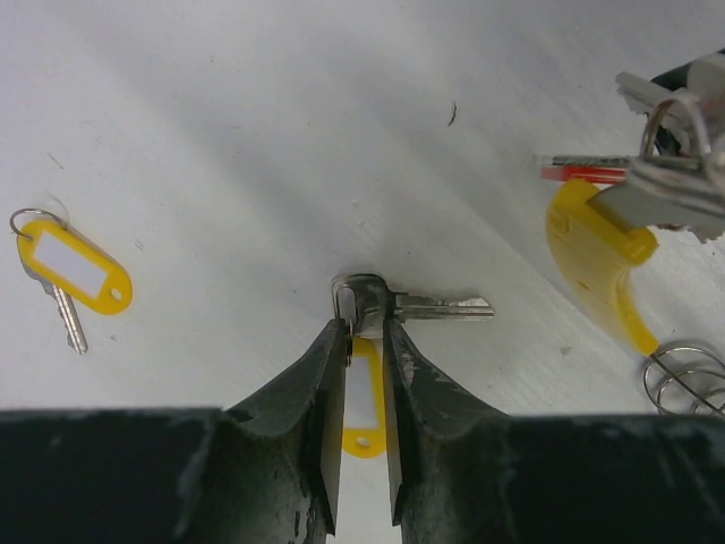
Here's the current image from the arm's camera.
> fingertips to the right of the yellow grip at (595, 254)?
A. No
B. Yes
A. No
> Pick farther or closer: relative to the camera, which way must the yellow grip move to reach the small metal key at (376, 303)?
A. closer
B. farther
B. farther
> To line up with the gripper, should the yellow-tagged key at (51, 249) travel right or left across the picture?
A. left
B. right
B. right
> To put the yellow grip where the small metal key at (376, 303) is, should it go right or left in the photo?
A. left
B. right
A. left
> i'm wondering: would 6 cm forward take the fingertips past the yellow-tagged key at (51, 249)?
A. No
B. Yes
B. Yes
